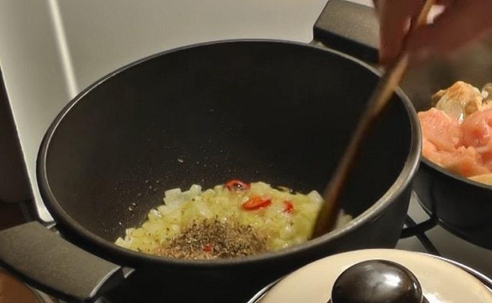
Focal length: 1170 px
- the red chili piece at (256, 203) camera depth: 86.1 cm.
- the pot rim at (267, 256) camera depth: 65.5 cm.
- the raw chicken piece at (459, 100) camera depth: 86.1 cm.
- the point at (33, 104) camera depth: 90.7 cm.
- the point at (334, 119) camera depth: 85.2 cm.
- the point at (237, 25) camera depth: 91.8 cm.
